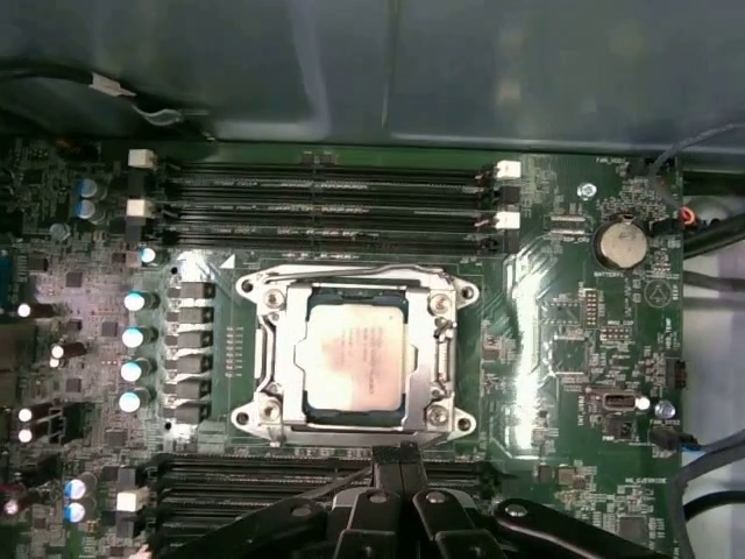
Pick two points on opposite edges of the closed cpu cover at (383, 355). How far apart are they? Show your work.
Real size ≈ 8.1 cm
Edge pixels: (257, 353), (454, 357)
Apparent size = √((454 - 257)² + (357 - 353)²) = 197 px
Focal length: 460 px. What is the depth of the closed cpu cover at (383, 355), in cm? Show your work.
Distance from the camera = focal length · real size / apparent size = 460 · 8.1 / 197 = 18.9 cm
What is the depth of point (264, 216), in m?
0.20
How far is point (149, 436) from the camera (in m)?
0.19
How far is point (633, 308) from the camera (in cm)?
20.1
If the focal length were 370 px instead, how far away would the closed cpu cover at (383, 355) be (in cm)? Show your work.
Distance from the camera = focal length · real size / apparent size = 370 · 8.1 / 197 = 15.2 cm
